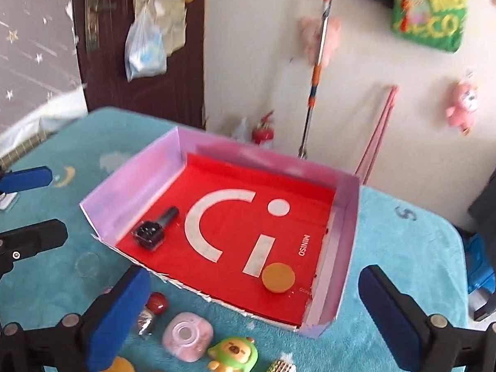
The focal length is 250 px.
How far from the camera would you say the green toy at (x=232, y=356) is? Estimated at 19.2 centimeters.
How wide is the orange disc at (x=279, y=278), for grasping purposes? I'd say 3.8 centimeters.
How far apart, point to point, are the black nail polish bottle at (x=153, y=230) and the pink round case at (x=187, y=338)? Somewhere around 14.6 centimeters.
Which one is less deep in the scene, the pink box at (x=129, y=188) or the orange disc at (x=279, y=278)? The closer one is the orange disc.
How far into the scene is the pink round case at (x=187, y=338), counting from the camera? Looks like 20.9 centimeters.
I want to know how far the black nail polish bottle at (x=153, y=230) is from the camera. Depth: 30.3 centimeters.
